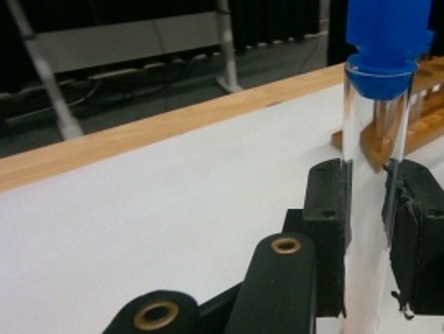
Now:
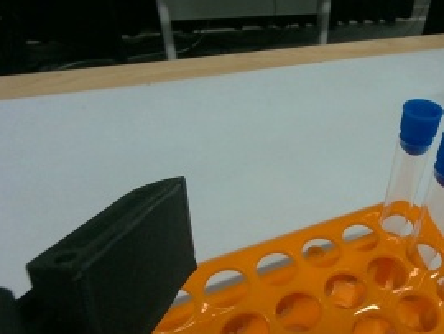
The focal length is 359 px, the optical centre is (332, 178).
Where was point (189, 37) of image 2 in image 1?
[84, 84]
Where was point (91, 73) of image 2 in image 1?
out of view
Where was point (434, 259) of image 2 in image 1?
out of view
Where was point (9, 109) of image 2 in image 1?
out of view
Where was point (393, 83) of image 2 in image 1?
[263, 146]
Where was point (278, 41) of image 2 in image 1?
[186, 76]
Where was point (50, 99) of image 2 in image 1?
out of view
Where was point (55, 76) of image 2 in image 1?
out of view
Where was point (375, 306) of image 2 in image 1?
out of view
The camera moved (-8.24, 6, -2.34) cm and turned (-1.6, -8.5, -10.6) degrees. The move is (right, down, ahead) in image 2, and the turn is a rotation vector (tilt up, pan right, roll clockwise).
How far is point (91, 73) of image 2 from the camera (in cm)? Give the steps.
Match in image 1: out of view, so can't triangulate
Depth by eye ~ 40.9 cm
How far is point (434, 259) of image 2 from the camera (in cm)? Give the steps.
Match in image 1: out of view, so can't triangulate
Depth by eye ~ 16.9 cm
